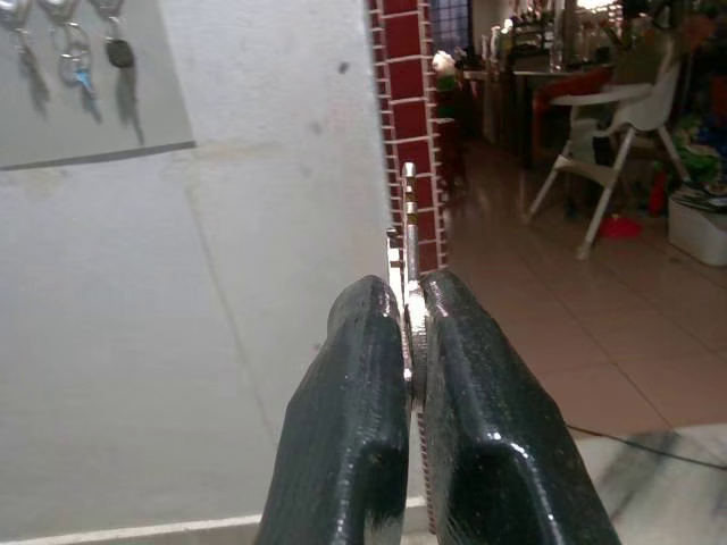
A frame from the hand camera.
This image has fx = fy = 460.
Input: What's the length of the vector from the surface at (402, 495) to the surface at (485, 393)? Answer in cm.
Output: 1.8cm
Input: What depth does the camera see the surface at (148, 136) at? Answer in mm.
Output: 636mm
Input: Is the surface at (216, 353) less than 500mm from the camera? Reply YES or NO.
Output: NO
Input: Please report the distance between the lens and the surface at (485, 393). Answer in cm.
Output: 6.2cm
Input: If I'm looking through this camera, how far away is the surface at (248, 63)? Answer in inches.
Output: 23.8in
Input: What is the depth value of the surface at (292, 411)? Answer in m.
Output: 0.066m
